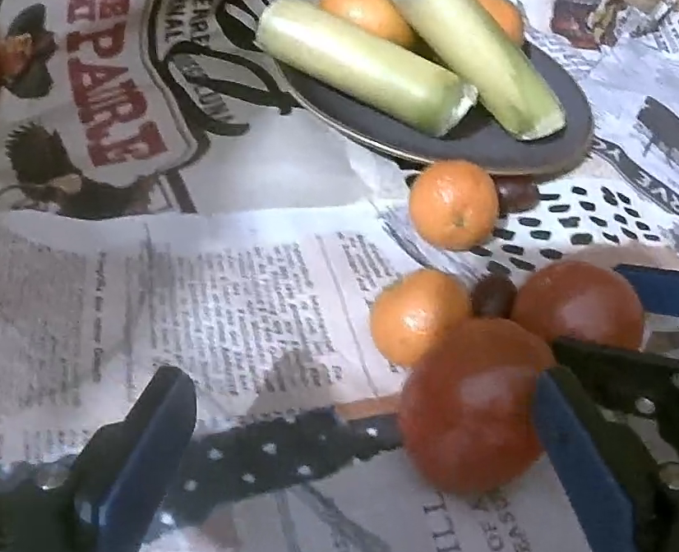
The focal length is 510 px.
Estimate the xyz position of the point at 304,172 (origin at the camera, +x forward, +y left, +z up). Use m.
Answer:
(0.230, 0.016, 0.048)

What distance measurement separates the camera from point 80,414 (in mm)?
136

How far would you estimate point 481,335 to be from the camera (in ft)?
0.43

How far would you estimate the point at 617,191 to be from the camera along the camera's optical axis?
0.826 feet

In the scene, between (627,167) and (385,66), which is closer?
(385,66)

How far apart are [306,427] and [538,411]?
7.0 cm

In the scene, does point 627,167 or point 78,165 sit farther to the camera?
point 627,167

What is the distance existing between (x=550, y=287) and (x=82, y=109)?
0.24 metres

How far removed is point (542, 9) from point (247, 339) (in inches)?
16.81

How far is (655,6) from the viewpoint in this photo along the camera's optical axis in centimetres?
41.5

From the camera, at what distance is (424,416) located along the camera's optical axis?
12.7cm

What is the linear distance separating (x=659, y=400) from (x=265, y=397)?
116 millimetres

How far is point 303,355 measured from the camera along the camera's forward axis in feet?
0.56

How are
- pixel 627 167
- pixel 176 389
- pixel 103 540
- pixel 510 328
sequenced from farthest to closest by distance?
pixel 627 167
pixel 510 328
pixel 176 389
pixel 103 540

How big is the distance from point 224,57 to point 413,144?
139 mm

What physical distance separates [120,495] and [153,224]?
0.14 metres

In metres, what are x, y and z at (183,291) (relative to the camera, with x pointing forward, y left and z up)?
(0.179, 0.057, -0.006)

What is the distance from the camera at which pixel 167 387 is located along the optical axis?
101 millimetres

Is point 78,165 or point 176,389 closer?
point 176,389

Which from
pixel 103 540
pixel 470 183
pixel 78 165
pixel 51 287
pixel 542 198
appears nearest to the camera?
pixel 103 540

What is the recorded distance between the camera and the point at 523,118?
242 mm

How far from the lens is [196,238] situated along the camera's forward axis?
0.20m

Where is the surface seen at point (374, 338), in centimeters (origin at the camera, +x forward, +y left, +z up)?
(16.9, -1.2, -2.1)
